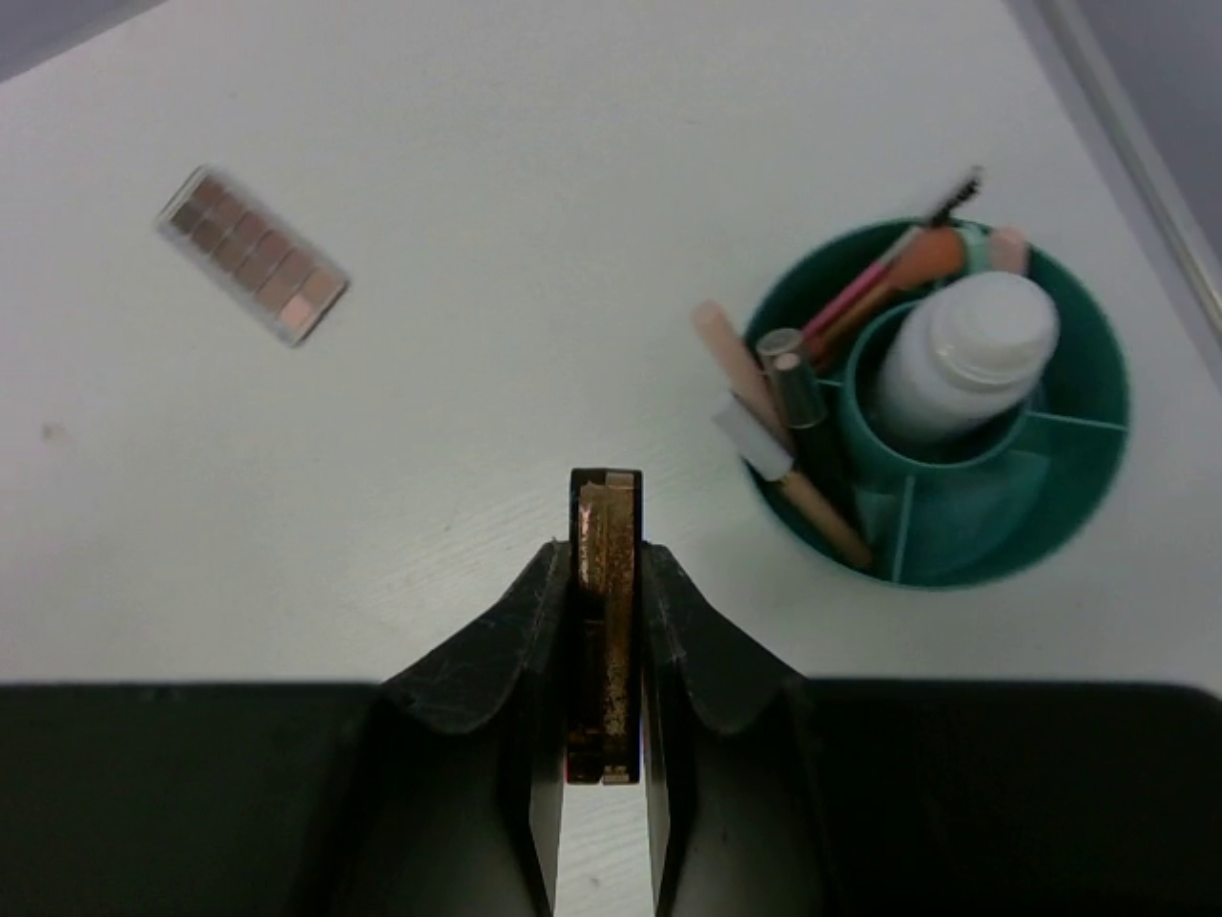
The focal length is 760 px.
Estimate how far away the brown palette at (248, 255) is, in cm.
46.3
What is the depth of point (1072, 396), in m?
0.312
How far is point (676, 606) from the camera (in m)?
0.106
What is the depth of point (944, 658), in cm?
35.8
